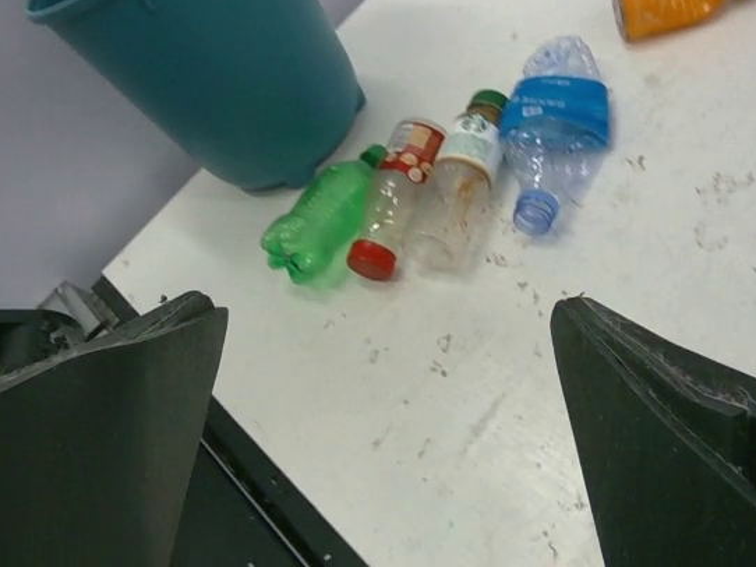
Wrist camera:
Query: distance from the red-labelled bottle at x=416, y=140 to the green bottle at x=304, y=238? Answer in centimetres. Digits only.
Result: 13.0
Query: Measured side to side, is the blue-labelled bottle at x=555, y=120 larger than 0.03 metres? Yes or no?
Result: Yes.
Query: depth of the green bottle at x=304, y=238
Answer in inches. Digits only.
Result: 20.2
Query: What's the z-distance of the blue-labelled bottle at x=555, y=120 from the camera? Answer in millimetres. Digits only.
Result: 487
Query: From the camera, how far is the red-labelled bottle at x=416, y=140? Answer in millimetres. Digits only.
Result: 535
